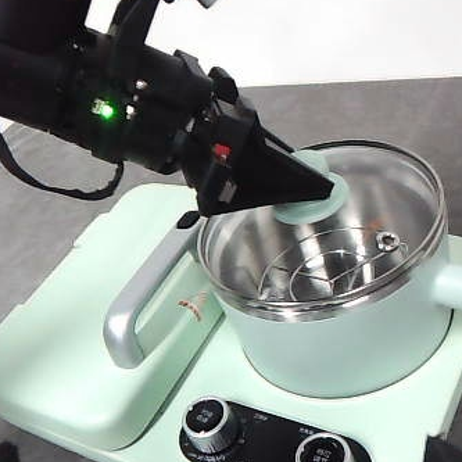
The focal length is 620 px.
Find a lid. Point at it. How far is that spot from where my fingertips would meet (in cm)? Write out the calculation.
Where the fingertips would meet: pixel (225, 460), depth ≈ 12.3 cm
Lid: pixel (290, 262), depth ≈ 39.8 cm
Ahead = object depth − fingertip depth = 39.8 − 12.3 = 27.5 cm
Right of the fingertips ≈ 4.4 cm
Down from the fingertips ≈ -6.0 cm
Straight-line distance = √(ahead² + right² + down²) = √(27.5² + 4.4² + (-6.0)²) = 28.5 cm
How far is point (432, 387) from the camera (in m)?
0.395
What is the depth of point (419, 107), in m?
0.706
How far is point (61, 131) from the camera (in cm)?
33.1
